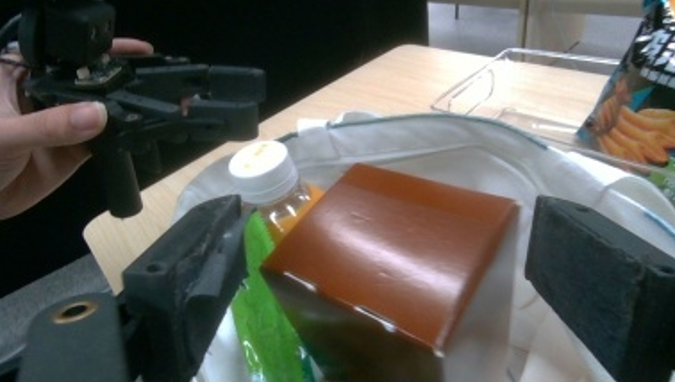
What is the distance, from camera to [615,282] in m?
0.070

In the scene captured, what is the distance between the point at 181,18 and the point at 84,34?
1.083 meters

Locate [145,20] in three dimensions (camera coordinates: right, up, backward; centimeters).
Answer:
(-54.2, 48.3, -110.7)

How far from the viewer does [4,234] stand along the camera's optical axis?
121.9 cm

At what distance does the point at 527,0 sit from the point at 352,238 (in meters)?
1.797

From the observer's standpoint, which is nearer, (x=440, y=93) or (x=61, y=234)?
(x=440, y=93)

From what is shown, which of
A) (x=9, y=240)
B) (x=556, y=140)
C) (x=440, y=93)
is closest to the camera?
(x=556, y=140)

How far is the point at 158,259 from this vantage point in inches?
2.71

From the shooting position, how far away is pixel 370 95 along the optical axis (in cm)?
57.9

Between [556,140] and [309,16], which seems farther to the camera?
[309,16]

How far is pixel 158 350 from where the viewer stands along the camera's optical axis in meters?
0.069

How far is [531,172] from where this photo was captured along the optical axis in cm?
20.6

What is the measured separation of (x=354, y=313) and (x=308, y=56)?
60.59 inches

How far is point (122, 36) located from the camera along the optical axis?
111.4 cm

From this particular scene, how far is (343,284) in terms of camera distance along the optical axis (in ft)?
0.292

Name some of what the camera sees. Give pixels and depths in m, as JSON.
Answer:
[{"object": "brown box", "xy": [400, 243], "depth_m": 0.095}]

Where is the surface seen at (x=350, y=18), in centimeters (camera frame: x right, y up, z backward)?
(5.7, 71.3, -159.9)

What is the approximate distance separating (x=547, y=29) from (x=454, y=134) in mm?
1708
